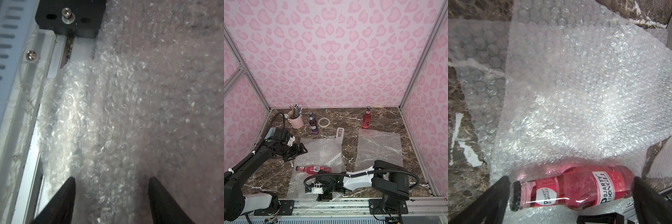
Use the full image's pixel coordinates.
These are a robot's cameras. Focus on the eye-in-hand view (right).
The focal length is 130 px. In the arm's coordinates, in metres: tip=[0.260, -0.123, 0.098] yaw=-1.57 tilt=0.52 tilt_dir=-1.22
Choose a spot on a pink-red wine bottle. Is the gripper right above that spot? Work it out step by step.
Pink-red wine bottle: pixel (569, 191)
Going straight down, the gripper lands at: (539, 134)
Offset right in the picture ≈ 0.023 m
Offset up in the picture ≈ -0.063 m
Picture right, in the arm's axes = (cos(yaw), sin(yaw)) = (cos(-1.57), sin(-1.57)) = (0.001, -1.000)
Picture up, in the arm's axes = (-sin(yaw), cos(yaw)) = (1.000, 0.001)
Move = offset right × picture right + offset up × picture up = 0.023 × (0.001, -1.000) + (-0.063) × (1.000, 0.001) = (-0.063, -0.023) m
Target = tip + move = (0.260, -0.123) + (-0.063, -0.023) = (0.197, -0.146) m
Distance to move = √((-0.063)² + (-0.023)²) = 0.067 m
Lined up (within 0.02 m)? 0.067 ≥ 0.02, so no
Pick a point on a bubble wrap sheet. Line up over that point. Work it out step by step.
Bubble wrap sheet: pixel (589, 87)
Going straight down, the gripper lands at: (539, 134)
Offset right in the picture ≈ 0.076 m
Offset up in the picture ≈ 0.055 m
Picture right, in the arm's axes = (cos(yaw), sin(yaw)) = (cos(-1.57), sin(-1.57)) = (0.001, -1.000)
Picture up, in the arm's axes = (-sin(yaw), cos(yaw)) = (1.000, 0.001)
Move = offset right × picture right + offset up × picture up = 0.076 × (0.001, -1.000) + 0.055 × (1.000, 0.001) = (0.055, -0.076) m
Target = tip + move = (0.260, -0.123) + (0.055, -0.076) = (0.315, -0.199) m
Distance to move = √(0.055² + (-0.076)²) = 0.094 m
Lined up before the move (within 0.02 m)? 0.094 ≥ 0.02, so no
